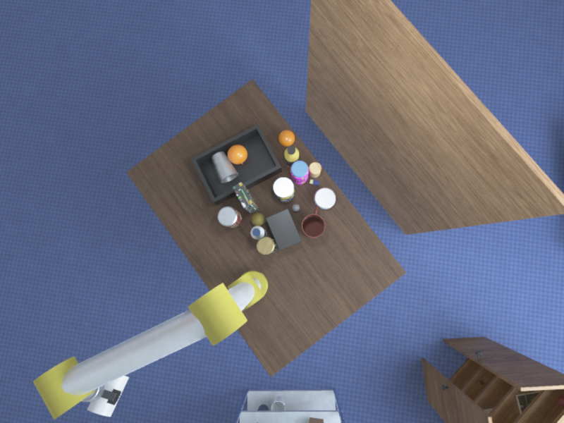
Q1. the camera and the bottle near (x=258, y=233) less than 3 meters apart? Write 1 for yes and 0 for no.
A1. 1

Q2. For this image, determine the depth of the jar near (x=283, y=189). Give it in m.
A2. 1.3 meters

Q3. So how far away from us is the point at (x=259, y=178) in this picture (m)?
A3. 1.3 meters

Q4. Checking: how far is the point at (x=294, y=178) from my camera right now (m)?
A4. 1.3 meters

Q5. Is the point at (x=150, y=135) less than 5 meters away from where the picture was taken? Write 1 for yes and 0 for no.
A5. 1

